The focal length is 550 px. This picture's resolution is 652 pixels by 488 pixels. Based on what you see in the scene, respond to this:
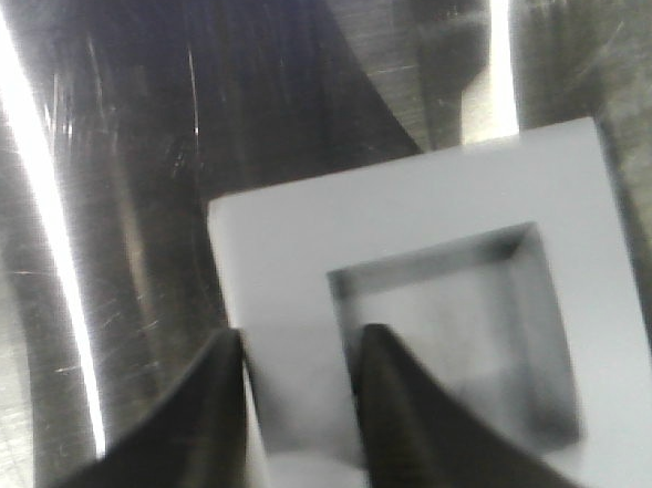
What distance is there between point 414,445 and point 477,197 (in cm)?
6.5

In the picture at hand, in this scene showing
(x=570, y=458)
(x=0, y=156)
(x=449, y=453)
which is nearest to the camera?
(x=449, y=453)

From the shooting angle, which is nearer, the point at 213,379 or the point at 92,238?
the point at 213,379

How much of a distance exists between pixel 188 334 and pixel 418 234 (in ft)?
0.329

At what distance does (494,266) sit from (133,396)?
0.418 feet

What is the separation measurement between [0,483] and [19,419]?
0.020 metres

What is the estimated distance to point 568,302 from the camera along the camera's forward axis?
12.7 cm

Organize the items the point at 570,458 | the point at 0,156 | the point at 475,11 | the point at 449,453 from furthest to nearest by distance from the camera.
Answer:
the point at 475,11 > the point at 0,156 > the point at 570,458 > the point at 449,453

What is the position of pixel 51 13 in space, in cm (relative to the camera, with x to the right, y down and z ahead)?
(-9.2, -7.7, 17.8)

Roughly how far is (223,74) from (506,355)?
5.11 inches

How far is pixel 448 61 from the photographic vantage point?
20.4 cm

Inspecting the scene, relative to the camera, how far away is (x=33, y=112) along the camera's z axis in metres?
0.176

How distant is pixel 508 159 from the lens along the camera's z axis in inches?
4.97

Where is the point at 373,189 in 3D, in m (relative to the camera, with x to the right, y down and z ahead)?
(0.011, -0.012, 0.121)

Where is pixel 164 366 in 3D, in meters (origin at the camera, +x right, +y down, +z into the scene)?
(-0.056, 0.042, 0.188)

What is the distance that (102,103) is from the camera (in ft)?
0.596

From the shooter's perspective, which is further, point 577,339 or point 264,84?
point 264,84

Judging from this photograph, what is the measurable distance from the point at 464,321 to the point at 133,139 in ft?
0.406

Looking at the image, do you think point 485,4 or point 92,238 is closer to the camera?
point 92,238

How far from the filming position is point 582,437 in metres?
0.127

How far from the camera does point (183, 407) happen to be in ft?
0.275

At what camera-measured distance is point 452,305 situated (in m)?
0.136

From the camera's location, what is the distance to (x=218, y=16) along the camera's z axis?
189 mm
